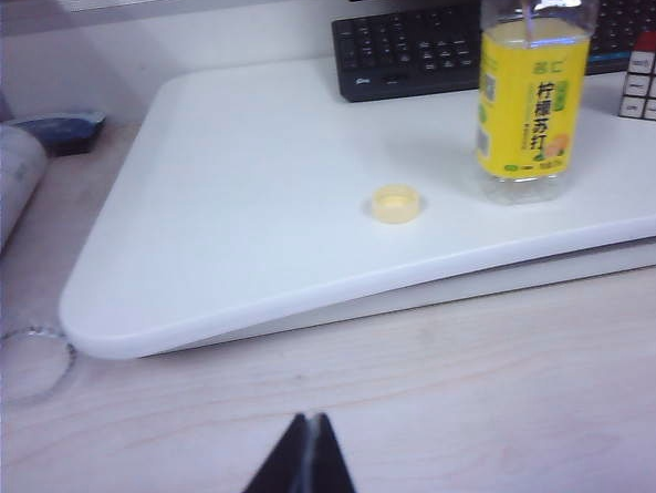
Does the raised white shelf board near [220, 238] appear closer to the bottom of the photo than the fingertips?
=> No.
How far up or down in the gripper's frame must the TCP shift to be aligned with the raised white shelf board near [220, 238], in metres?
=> The gripper should go 0.090 m down.
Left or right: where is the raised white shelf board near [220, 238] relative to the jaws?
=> Going by the photo, left.
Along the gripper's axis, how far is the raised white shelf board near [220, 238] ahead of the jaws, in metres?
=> About 0.225 m, forward only.
